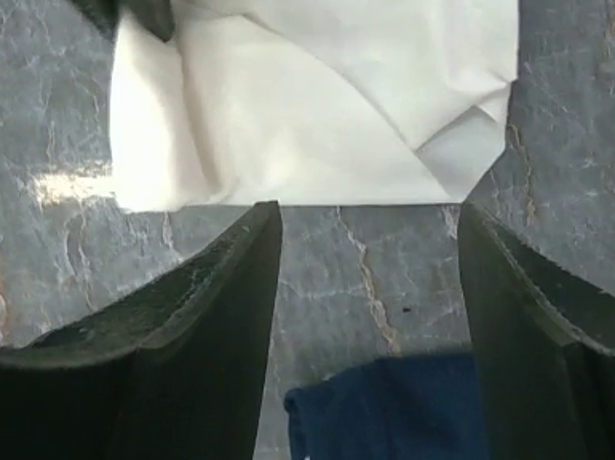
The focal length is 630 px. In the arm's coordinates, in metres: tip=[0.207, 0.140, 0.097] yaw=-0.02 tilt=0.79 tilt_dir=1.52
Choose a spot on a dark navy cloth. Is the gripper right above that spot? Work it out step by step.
Dark navy cloth: at (392, 440)
Going straight down, the gripper lands at: (364, 176)
Error right in the picture ~ 0.009 m
Error up in the picture ~ -0.095 m
Picture right, in the arm's axes = (cos(yaw), sin(yaw)) = (cos(-0.02), sin(-0.02)) = (1.000, -0.020)
Picture up, in the arm's axes = (-sin(yaw), cos(yaw)) = (0.020, 1.000)
Move = error right * picture right + error up * picture up = 0.009 * (1.000, -0.020) + (-0.095) * (0.020, 1.000) = (0.007, -0.095) m
Target = tip + move = (0.207, 0.140) + (0.007, -0.095) = (0.214, 0.045) m
Length of the move = sqrt(0.007**2 + (-0.095)**2) = 0.095 m
Lined up (within 0.02 m)? 0.095 >= 0.02, so no
